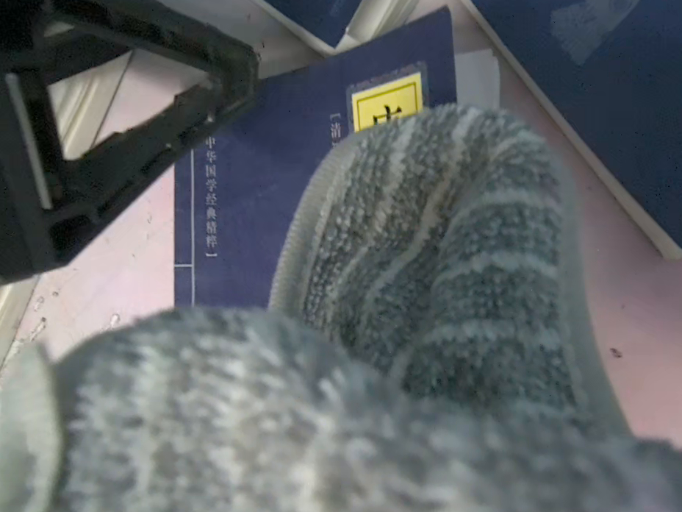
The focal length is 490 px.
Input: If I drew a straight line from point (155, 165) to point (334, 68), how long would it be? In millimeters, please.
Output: 89
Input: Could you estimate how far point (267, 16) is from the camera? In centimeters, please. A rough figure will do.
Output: 22
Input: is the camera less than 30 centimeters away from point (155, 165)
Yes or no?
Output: Yes.
